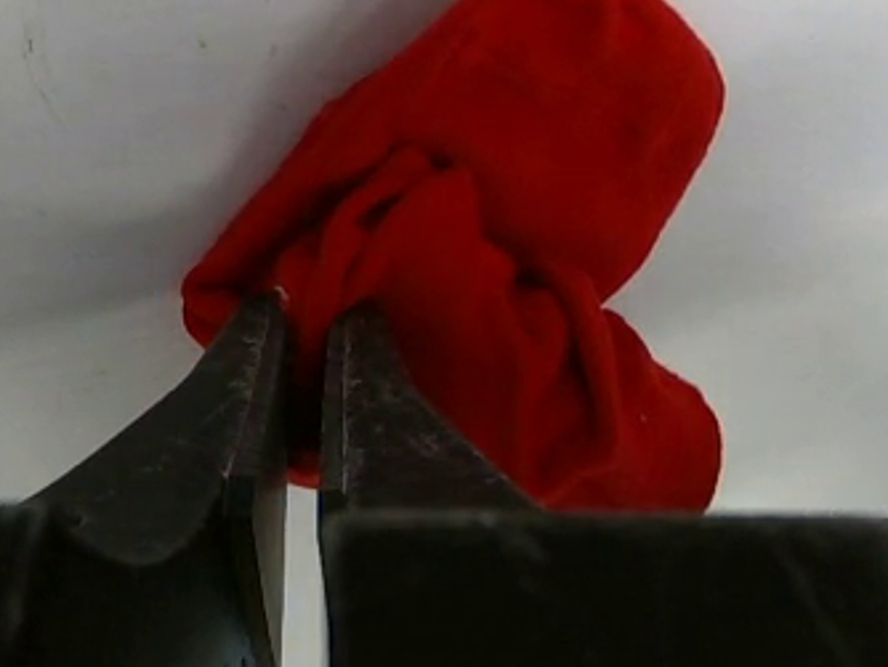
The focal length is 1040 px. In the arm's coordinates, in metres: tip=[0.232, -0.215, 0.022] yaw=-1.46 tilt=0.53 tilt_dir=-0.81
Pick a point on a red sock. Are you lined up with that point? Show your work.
Red sock: at (501, 174)
Where the gripper would land: (271, 257)
Offset right in the picture ~ 0.032 m
Offset up in the picture ~ 0.015 m
Picture right, in the arm's axes = (cos(yaw), sin(yaw)) = (cos(-1.46), sin(-1.46)) = (0.111, -0.994)
Picture up, in the arm's axes = (-sin(yaw), cos(yaw)) = (0.994, 0.111)
Move = offset right * picture right + offset up * picture up = 0.032 * (0.111, -0.994) + 0.015 * (0.994, 0.111) = (0.018, -0.030) m
New position = tip + move = (0.232, -0.215) + (0.018, -0.030) = (0.250, -0.245) m
Length of the move = sqrt(0.018**2 + (-0.030)**2) = 0.035 m
Lined up (within 0.02 m)? 0.035 >= 0.02, so no
